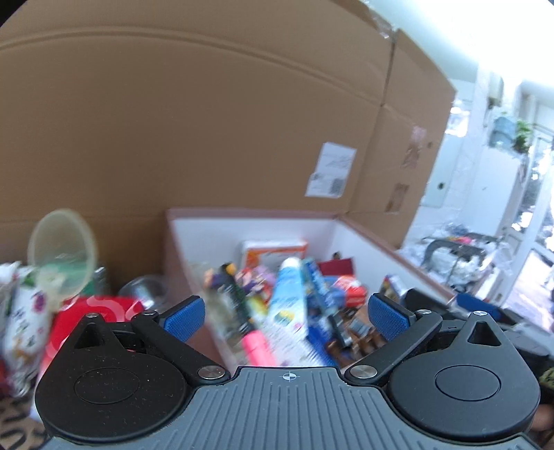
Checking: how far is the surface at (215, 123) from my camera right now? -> 28.1 centimeters
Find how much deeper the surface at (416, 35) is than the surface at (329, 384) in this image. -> 133.8 centimeters
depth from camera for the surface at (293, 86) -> 30.4 centimeters
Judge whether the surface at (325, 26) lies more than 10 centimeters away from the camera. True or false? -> true
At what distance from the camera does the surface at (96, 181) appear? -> 23.4 centimeters
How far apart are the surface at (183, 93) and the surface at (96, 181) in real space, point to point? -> 14.2 centimeters
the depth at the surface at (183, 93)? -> 24.2 centimeters
